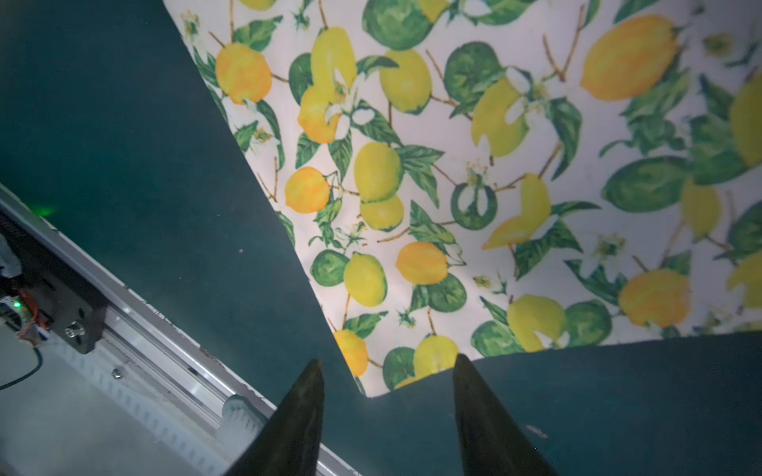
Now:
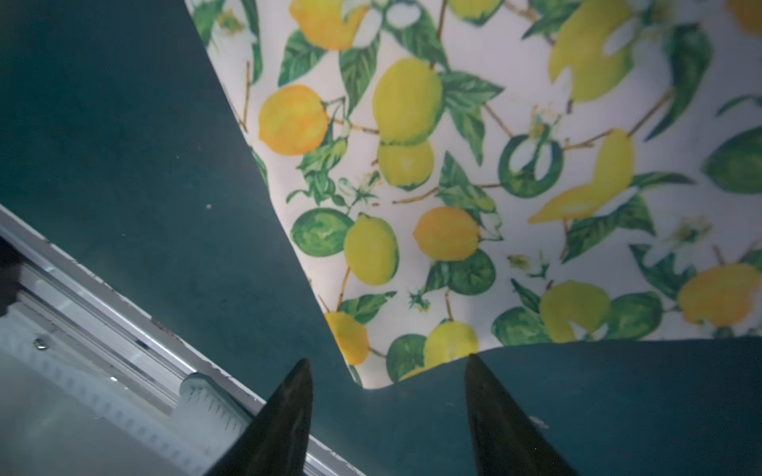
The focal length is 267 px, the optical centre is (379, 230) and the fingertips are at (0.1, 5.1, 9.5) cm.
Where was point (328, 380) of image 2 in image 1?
[341, 396]
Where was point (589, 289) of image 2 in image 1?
[544, 301]
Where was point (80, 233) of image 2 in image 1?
[150, 279]
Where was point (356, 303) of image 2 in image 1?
[357, 321]
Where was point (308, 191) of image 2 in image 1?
[321, 236]
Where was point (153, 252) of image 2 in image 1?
[202, 290]
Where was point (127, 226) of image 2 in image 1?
[184, 270]
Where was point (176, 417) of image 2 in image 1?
[219, 437]
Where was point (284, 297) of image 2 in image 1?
[302, 321]
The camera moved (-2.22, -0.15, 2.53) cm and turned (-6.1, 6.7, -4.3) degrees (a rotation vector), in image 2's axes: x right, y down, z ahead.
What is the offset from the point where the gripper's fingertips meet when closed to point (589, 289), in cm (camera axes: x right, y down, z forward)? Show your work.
Same point in image 1: (544, 301)
Lens distortion: small
With the camera's turn undone = (544, 301) rotated by (6.1, -6.7, 4.3) degrees = (496, 278)
Disparity in x = 496 - 589 = -93 px
Pixels from centre = 496 - 379 = 117 px
Depth = (focal length · move right - pixels from centre · move ahead) / disparity = (267 · (-2.22) - 117 · 2.53) / (-93) = (-592.74 - 296.01) / (-93) = -888.75 / (-93) = 9.6 cm
Right of the camera = (x - centre x) · depth / focal length = (589 - 379) · 9.6 / 267 = 7.6 cm
Down from the camera = (y - centre y) · depth / focal length = (289 - 230) · 9.6 / 267 = 2.1 cm
From the fingertips = (right, down, depth) - fingertips = (7.6, 2.1, 9.6) - (0.1, 5.1, 9.5) = (7.5, -3.0, 0.1) cm
Between the fingers? no
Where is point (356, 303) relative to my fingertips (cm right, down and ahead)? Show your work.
Same point in image 1: (357, 321)
Lens distortion: small
With the camera's turn undone = (357, 321) rotated by (6.1, -6.7, 4.3) degrees = (321, 289)
Disparity in x = 321 - 356 = -35 px
Pixels from centre = 321 - 379 = -58 px
Depth = (focal length · move right - pixels from centre · move ahead) / disparity = (267 · (-2.22) - (-58) · 2.53) / (-35) = (-592.74 - (-146.74)) / (-35) = -446 / (-35) = 12.7 cm
Right of the camera ≈ -1.1 cm
Down from the camera ≈ 3.3 cm
From the fingertips = (right, down, depth) - fingertips = (-1.1, 3.3, 12.7) - (0.1, 5.1, 9.5) = (-1.2, -1.8, 3.2) cm
Between the fingers? no
